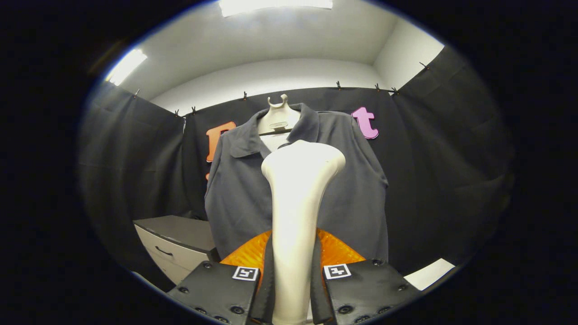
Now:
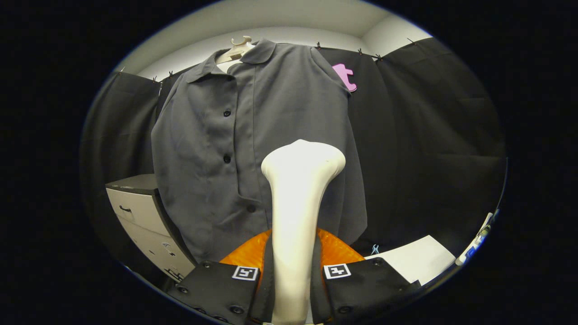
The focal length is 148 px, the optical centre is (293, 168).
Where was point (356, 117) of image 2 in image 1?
[380, 163]
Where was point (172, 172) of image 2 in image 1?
[231, 243]
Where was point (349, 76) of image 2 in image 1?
[371, 120]
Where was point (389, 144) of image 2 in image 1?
[410, 185]
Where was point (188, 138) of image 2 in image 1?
[247, 217]
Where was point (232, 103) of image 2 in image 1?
hidden
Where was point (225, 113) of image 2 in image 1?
hidden
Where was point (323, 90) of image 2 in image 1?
[370, 180]
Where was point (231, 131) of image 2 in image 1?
hidden
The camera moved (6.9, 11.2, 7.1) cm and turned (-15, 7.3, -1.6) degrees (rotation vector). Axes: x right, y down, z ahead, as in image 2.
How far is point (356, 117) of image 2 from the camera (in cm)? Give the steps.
In image 1: (380, 163)
Lens distortion: too large to triangulate
Depth by eye ≈ 79.3 cm
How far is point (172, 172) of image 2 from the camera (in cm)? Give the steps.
In image 1: (231, 243)
Lens distortion: too large to triangulate
Depth by eye ≈ 24.1 cm
